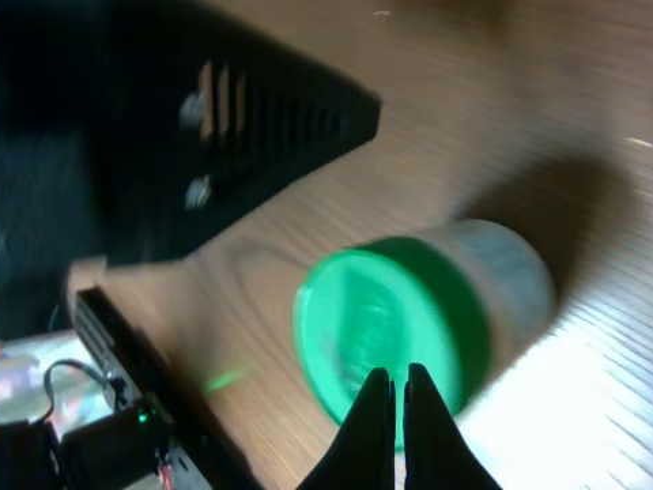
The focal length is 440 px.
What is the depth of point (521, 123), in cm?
18.1
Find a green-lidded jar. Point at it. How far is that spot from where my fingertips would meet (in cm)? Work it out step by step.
Where the fingertips would meet: pixel (389, 405), depth ≈ 9.5 cm
Green-lidded jar: pixel (404, 301), depth ≈ 12.6 cm
Ahead = object depth − fingertip depth = 12.6 − 9.5 = 3.1 cm
Right of the fingertips ≈ 0.4 cm
Down from the fingertips ≈ -1.8 cm
Total distance = √(ahead² + right² + down²) = √(3.1² + 0.4² + (-1.8)²) = 3.6 cm
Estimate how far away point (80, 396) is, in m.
0.43
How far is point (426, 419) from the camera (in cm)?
6.9
